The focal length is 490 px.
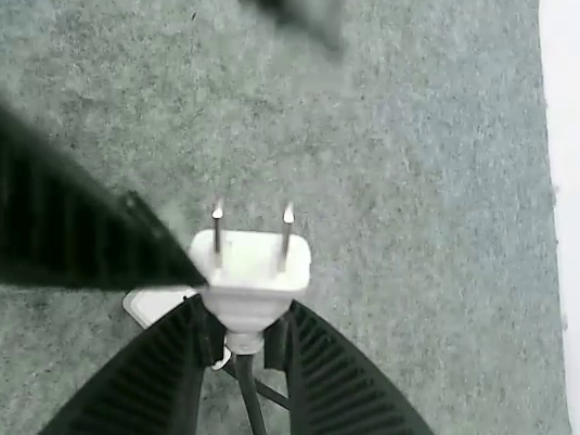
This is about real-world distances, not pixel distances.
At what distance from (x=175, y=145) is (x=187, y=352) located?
171 millimetres

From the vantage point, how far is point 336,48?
31.7 cm

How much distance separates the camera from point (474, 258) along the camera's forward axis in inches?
15.27

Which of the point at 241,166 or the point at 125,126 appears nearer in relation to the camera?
the point at 125,126

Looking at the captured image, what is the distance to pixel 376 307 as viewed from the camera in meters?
0.328

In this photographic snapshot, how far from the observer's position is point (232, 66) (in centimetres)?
27.4

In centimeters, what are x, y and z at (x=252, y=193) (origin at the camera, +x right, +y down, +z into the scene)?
(-2.2, -1.4, 27.8)

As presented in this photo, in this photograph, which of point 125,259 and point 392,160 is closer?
point 125,259

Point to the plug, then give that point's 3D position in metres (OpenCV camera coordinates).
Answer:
[253, 267], at (-0.008, 0.011, 0.109)

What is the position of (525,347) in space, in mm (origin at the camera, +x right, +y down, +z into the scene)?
(202, 112, 422)

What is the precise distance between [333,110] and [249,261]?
222 mm

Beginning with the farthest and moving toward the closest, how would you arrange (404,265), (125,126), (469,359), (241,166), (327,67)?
(469,359)
(404,265)
(327,67)
(241,166)
(125,126)

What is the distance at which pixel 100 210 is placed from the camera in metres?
0.069

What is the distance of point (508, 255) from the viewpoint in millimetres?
413

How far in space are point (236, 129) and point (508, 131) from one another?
25.9cm

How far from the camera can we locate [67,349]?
0.222 metres

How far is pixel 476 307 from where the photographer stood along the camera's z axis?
15.22 inches

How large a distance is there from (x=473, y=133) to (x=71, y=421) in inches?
14.81
